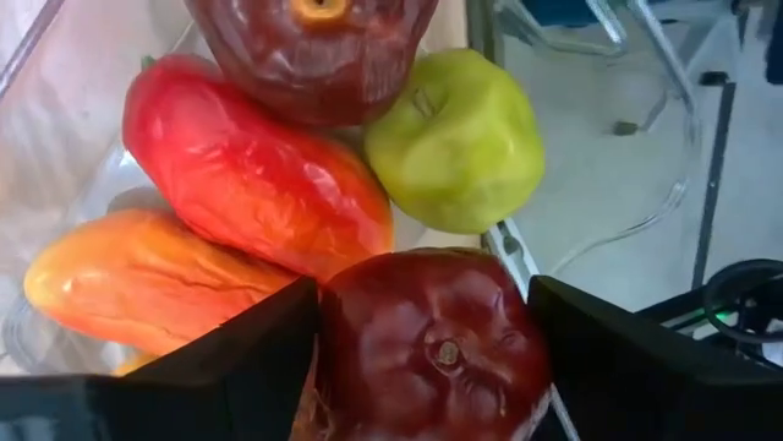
> To line the red mango up horizontally with the green apple located at (x=459, y=140) in the image, which way should it not slide, left or right?
[A] right
[B] left
[B] left
> If the red mango drifted to the left in the image and the dark red apple located at (x=436, y=349) didn't move, would the two get closer horizontally?
[A] yes
[B] no
[B] no
> If the dark red fruit located at (x=311, y=49) were nudged slightly to the right from the camera's view, would the dark red fruit located at (x=311, y=49) and the green apple located at (x=459, y=140) end up further apart or closer together?
[A] closer together
[B] further apart
[A] closer together
> Along the image's horizontal, which way should someone push the dark red apple located at (x=436, y=349) to move it toward the dark red fruit located at (x=311, y=49), left or right?
[A] right
[B] left
[B] left
> Which of the red mango or the dark red fruit located at (x=311, y=49) survives longer if the picture is cropped upward from its bottom?
[A] the dark red fruit
[B] the red mango
[A] the dark red fruit
> If the two objects were actually the same size, which would look bigger in the image, the dark red apple located at (x=436, y=349) or the green apple located at (x=459, y=140)?
[A] the green apple
[B] the dark red apple
[B] the dark red apple
